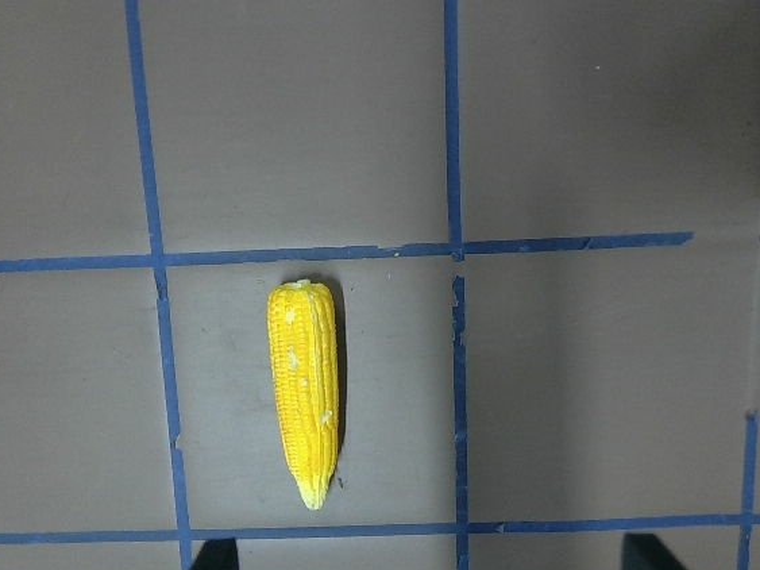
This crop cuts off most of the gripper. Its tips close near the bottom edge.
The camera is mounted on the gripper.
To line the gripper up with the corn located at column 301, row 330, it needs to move 7.0 cm to the left.
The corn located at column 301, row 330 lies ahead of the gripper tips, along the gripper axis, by 30.5 cm.
